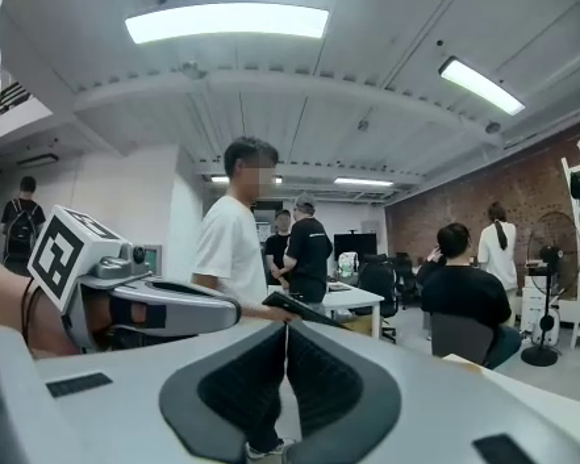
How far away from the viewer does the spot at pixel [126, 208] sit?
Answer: 8.3 ft
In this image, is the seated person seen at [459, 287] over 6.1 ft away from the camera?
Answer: no
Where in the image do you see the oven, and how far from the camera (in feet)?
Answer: oven not visible
